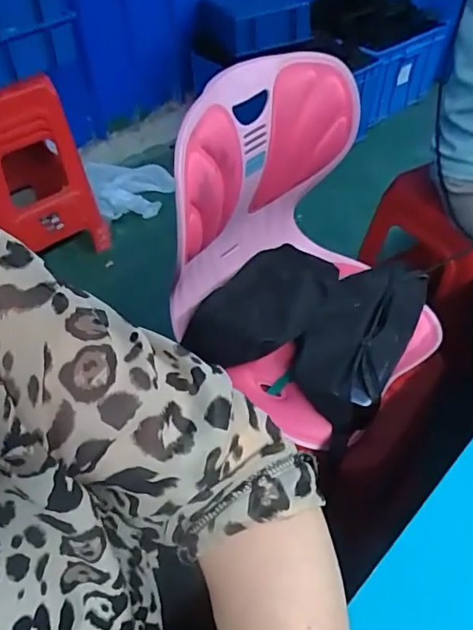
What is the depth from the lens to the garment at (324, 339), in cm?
69.7
